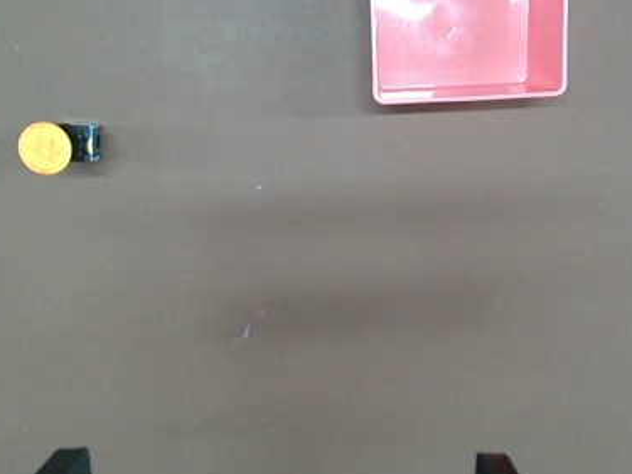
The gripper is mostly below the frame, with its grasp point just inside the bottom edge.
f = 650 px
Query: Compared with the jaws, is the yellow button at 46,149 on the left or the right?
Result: left
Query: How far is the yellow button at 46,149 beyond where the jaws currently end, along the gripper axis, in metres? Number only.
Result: 0.333
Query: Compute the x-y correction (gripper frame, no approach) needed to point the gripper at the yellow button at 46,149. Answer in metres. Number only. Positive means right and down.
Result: (-0.199, -0.084)
